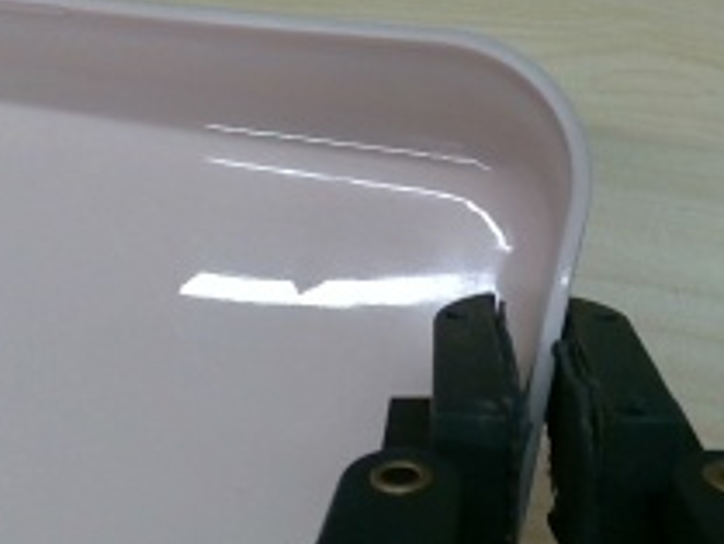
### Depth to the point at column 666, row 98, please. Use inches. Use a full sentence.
The distance between the lens and the point at column 666, row 98 is 8.7 inches.

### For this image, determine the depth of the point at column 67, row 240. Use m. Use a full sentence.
From where the picture was taken, the point at column 67, row 240 is about 0.190 meters away.

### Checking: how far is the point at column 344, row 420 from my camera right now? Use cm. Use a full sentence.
The point at column 344, row 420 appears at a camera distance of 15.9 centimeters.

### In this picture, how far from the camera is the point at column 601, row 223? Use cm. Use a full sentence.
The point at column 601, row 223 sits 21.4 centimeters from the camera.

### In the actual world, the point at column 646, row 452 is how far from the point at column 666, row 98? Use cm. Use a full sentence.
distance from the point at column 646, row 452 to the point at column 666, row 98 is roughly 17.8 centimeters

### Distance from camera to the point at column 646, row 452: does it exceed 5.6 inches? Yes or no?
No.

